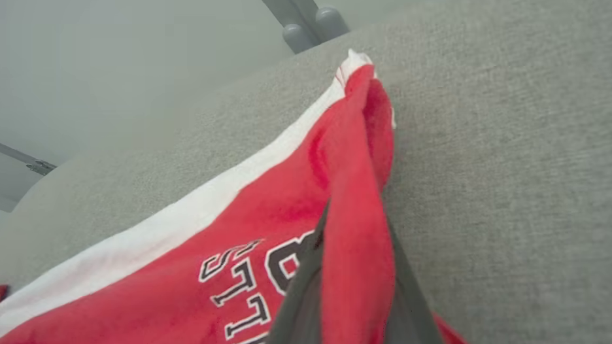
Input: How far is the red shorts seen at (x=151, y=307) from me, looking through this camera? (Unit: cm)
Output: Roughly 15.1 cm.
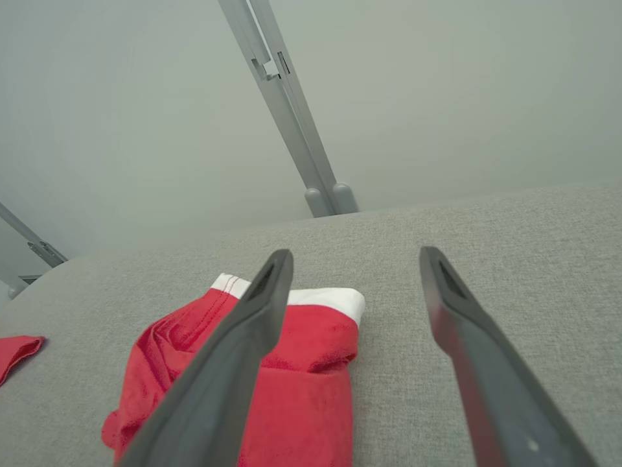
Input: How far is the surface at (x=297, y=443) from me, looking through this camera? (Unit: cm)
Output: Roughly 16.3 cm.
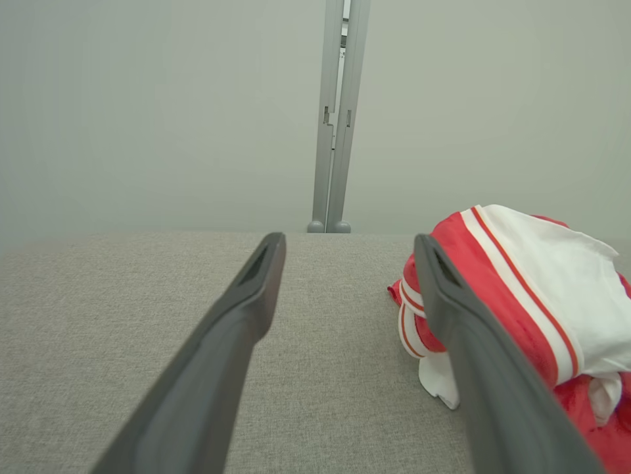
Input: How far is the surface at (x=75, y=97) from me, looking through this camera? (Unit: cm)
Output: Roughly 61.0 cm.
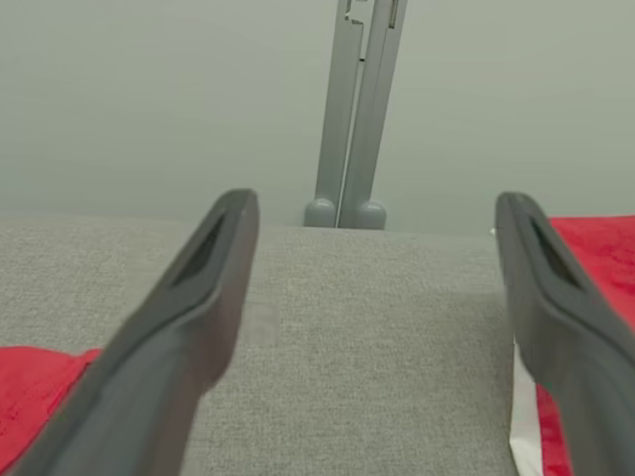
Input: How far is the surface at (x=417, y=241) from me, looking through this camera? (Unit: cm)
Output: Roughly 47.5 cm.
